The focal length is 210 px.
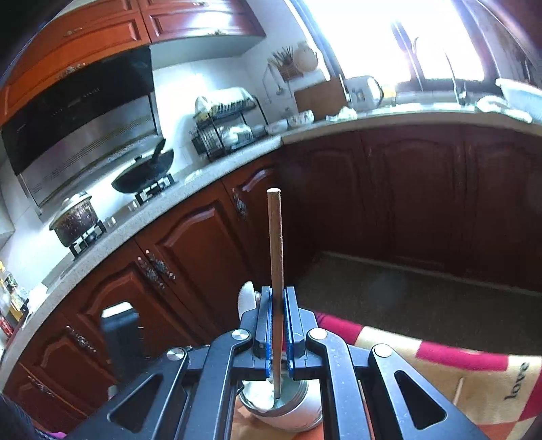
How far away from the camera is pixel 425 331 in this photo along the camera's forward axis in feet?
2.06

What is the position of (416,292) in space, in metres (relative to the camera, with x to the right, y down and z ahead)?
(0.680, 0.250, 0.799)

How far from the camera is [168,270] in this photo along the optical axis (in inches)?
26.49

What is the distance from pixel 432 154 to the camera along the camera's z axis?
0.53 metres

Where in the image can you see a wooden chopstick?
(275, 237)

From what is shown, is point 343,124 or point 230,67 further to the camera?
point 230,67

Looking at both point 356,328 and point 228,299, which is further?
point 228,299

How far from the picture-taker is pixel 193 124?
1.15 meters

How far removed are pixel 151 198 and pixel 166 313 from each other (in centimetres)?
45.0

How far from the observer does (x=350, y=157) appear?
780 mm

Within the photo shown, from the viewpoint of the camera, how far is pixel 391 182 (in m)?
0.72

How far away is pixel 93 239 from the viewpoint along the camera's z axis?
2.093 feet

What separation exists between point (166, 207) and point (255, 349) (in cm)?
67.2

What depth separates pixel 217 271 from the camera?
817mm

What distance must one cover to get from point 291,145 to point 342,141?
0.27 meters

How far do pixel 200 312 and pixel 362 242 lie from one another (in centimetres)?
84.8

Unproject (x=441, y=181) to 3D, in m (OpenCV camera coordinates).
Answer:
(0.621, -0.215, 0.559)
